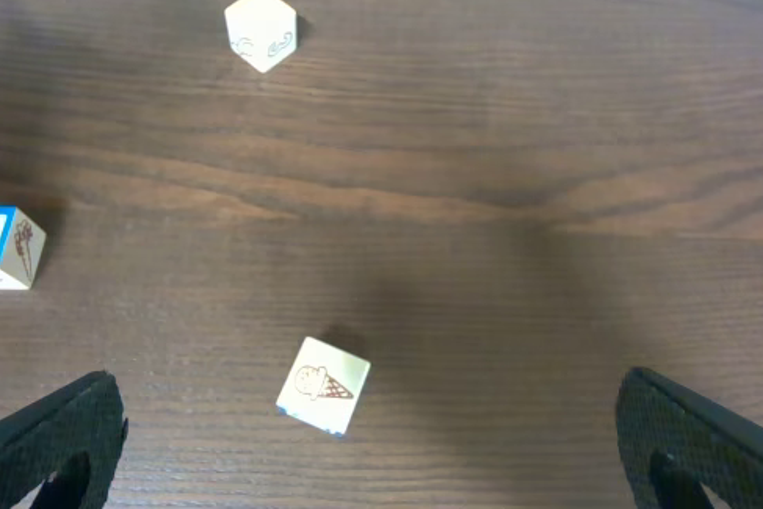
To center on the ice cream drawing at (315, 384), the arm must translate left.
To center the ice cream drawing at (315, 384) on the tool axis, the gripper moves 2 cm to the left and 7 cm down.
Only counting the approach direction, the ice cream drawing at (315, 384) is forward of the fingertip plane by 9 cm.
